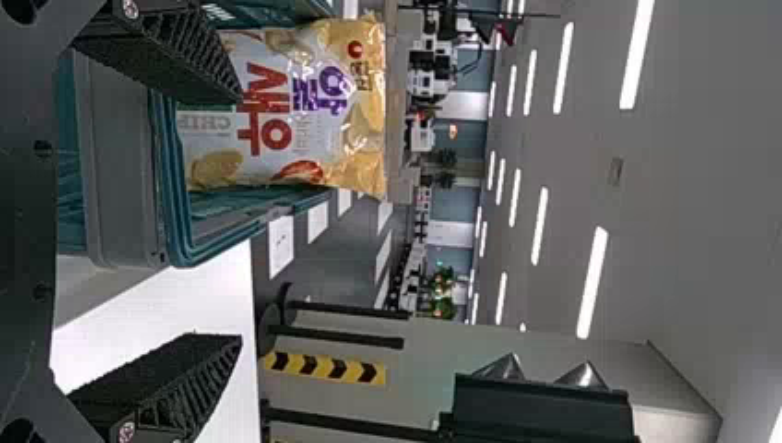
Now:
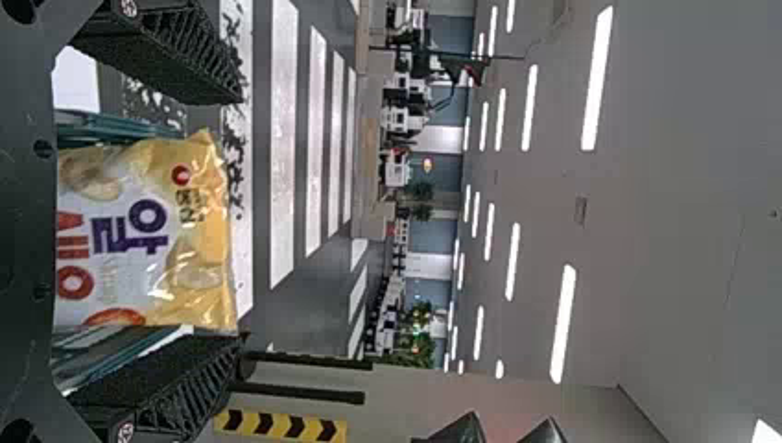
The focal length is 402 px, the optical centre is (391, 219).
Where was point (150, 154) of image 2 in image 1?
[328, 30]
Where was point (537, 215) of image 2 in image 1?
[569, 178]
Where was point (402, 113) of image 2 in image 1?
[429, 76]
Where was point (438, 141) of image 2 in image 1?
[462, 107]
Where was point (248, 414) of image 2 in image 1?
[293, 356]
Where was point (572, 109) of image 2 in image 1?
[610, 67]
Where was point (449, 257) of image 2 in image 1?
[470, 225]
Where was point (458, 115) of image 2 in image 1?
[484, 79]
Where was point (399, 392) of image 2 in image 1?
[433, 341]
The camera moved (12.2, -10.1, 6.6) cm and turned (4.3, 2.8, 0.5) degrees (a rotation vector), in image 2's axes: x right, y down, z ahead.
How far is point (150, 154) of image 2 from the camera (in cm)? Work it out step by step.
Match in image 1: (328, 30)
Lens distortion: small
Corrected for the turn = (328, 30) rotated by (-4.3, -2.8, -0.5) degrees = (309, 65)
Disparity in x = 309 - 150 = 159 px
Pixels from centre = 309 - 391 = -82 px
Depth = (focal length * move right - pixels from centre * move ahead) / disparity = (402 * 12.2 - (-82) * 6.6) / 159 = (4904.4 - (-541.2)) / 159 = 5445.6 / 159 = 34.2 cm
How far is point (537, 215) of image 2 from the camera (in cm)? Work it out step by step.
Match in image 1: (569, 178)
Lens distortion: small
Corrected for the turn = (569, 178) rotated by (-4.3, -2.8, -0.5) degrees = (545, 207)
Disparity in x = 545 - 537 = 8 px, too small to triangulate
Depth by eye: about 528.1 cm
